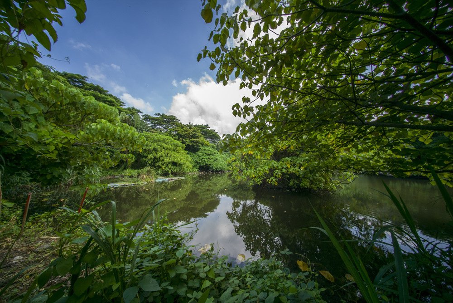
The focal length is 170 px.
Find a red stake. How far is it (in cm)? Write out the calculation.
Position in the image: (25, 213)
Edge pixels: (19, 236), (30, 192)
Size in the image = sqrt((30 - 19)^2 + (236 - 192)^2) = 45 px
Physical size ≈ 70.0 cm
Depth = focal length * physical size / size in the image = 170 * 70.0 / 45 = 264.4 cm
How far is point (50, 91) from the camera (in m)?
3.72
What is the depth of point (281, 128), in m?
3.08
